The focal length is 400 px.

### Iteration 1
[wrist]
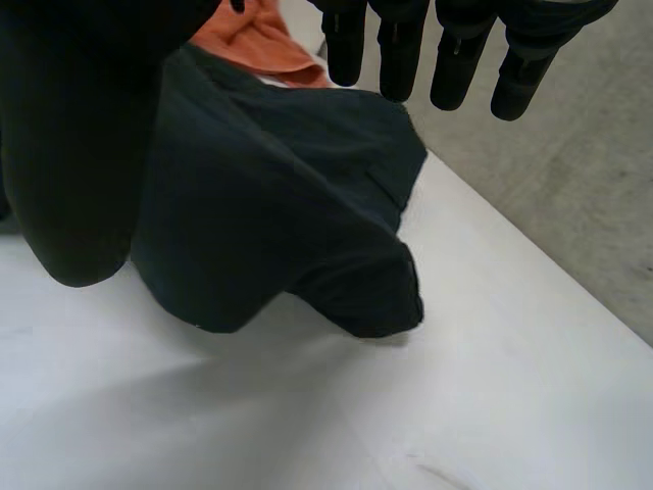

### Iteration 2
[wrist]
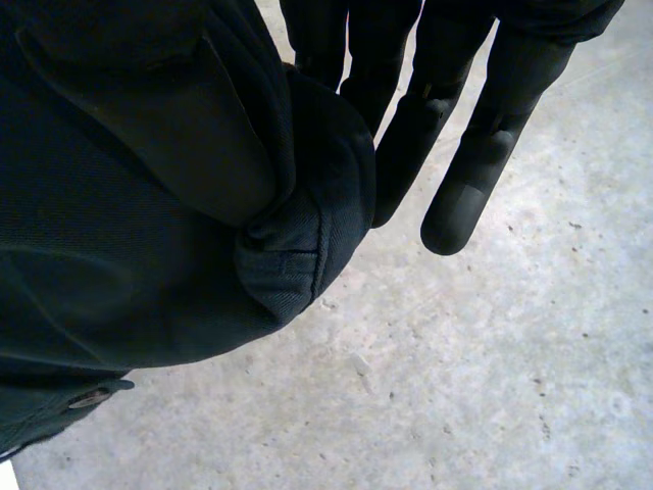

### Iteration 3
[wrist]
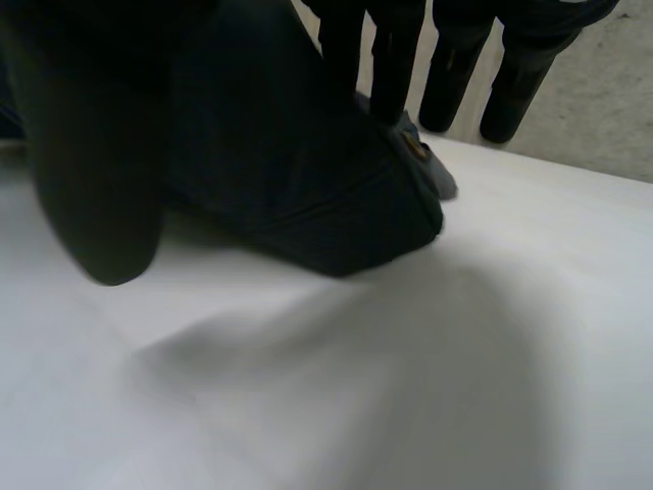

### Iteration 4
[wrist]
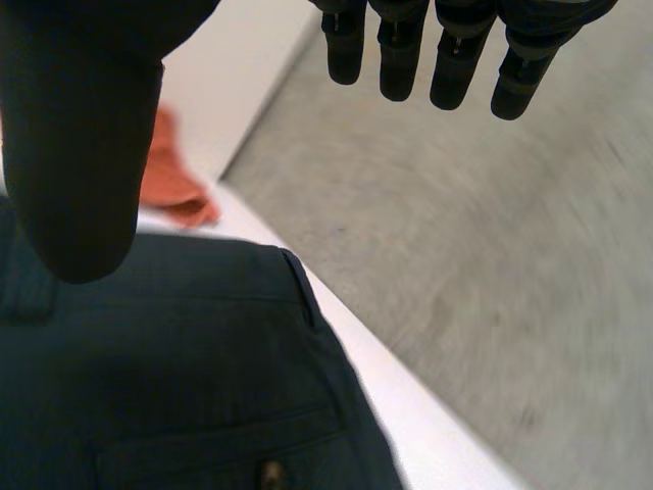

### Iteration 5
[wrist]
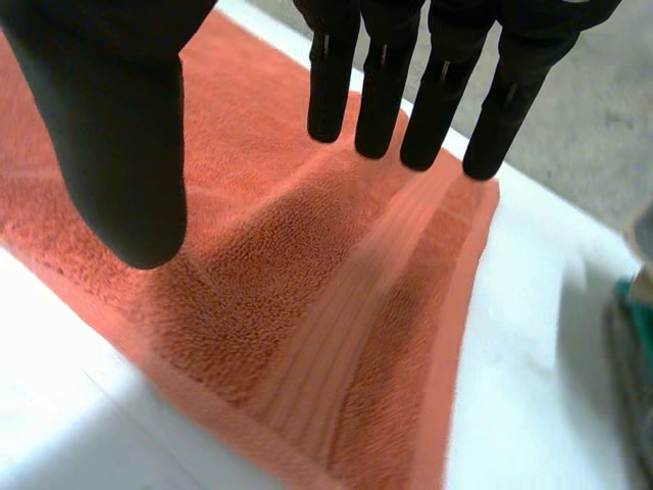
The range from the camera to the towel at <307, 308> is 0.166 meters.
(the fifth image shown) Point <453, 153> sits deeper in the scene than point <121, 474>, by 0.363 meters.
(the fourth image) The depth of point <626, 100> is 0.536 meters.
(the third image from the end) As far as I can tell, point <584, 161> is 0.497 meters from the camera.
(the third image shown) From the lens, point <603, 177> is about 0.459 meters away.
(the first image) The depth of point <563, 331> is 0.430 meters.
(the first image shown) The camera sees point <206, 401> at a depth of 0.181 meters.
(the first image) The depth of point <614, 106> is 0.566 meters.
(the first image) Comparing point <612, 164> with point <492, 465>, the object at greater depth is point <612, 164>.
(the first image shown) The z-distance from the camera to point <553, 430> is 0.286 meters.
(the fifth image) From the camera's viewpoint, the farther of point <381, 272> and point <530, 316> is point <530, 316>.
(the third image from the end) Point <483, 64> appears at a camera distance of 0.540 meters.
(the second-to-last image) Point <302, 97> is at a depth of 0.876 meters.
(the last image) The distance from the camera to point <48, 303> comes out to 0.137 meters.
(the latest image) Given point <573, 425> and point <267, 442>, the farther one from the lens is point <573, 425>.
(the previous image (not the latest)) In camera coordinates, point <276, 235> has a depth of 0.850 meters.
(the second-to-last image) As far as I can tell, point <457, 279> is 0.623 meters from the camera.
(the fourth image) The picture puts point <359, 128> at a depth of 0.777 meters.
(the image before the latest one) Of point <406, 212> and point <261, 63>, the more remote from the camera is point <261, 63>.
